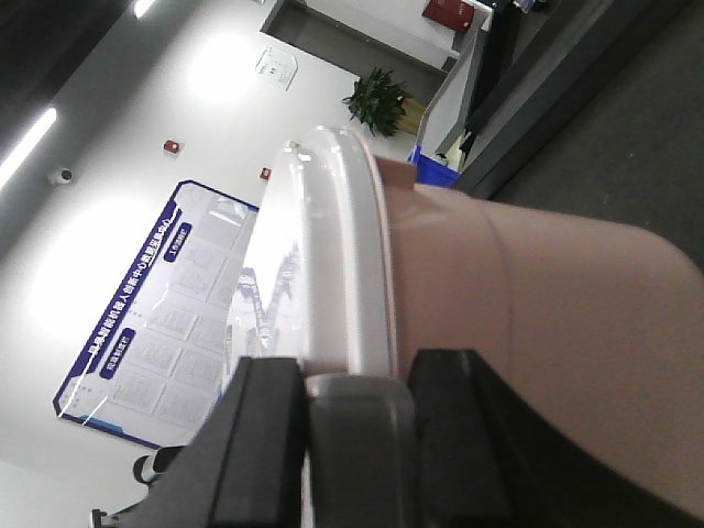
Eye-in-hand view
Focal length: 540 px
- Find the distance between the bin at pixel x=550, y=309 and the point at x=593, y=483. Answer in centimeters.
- About 7.9 centimeters
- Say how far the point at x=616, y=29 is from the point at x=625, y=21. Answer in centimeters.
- About 1.5 centimeters
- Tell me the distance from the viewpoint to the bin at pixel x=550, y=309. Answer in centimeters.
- About 14.8 centimeters
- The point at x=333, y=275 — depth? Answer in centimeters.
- About 11.8 centimeters
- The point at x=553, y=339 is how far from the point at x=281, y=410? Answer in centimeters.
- About 8.5 centimeters
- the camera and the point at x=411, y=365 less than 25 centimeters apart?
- Yes
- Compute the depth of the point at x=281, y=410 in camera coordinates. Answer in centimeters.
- About 9.2 centimeters
